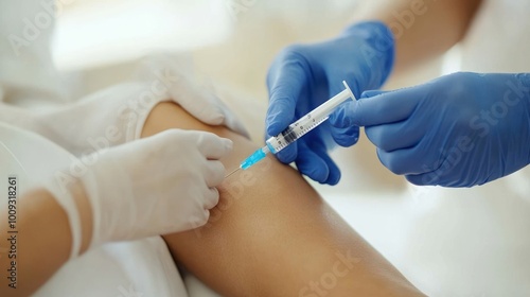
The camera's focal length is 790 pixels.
Estimate the camera's range to the white latex glove at (152, 187). Use metres.
0.621 meters or so.
In this picture, how far from the camera is the second blue nitrile glove at (321, 83) in metres?
Roughly 0.785 meters.
Identify the one closer to the camera: pixel (103, 67) or the syringe at (297, 128).
The syringe at (297, 128) is closer to the camera.
For the log: distance between the white latex glove at (152, 187) and the syringe at (297, 128) in metres?
The distance is about 0.131 meters.
What is the depth value of pixel (193, 121) in metres?
Pixel (193, 121) sits about 0.723 meters away.
